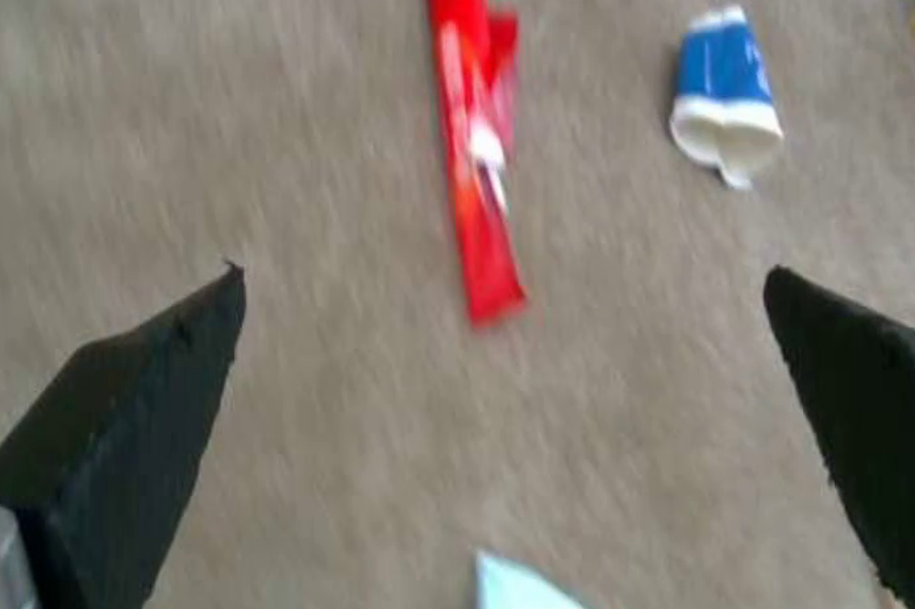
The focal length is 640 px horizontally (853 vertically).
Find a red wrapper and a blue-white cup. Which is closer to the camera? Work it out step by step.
Red wrapper: at (477, 140), depth ≈ 43.8 cm
Blue-white cup: at (726, 91), depth ≈ 55.0 cm
Depths: 43.8 < 55.0
Closer: red wrapper
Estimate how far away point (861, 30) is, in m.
0.918
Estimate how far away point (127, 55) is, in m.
0.350
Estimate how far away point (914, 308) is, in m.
0.689
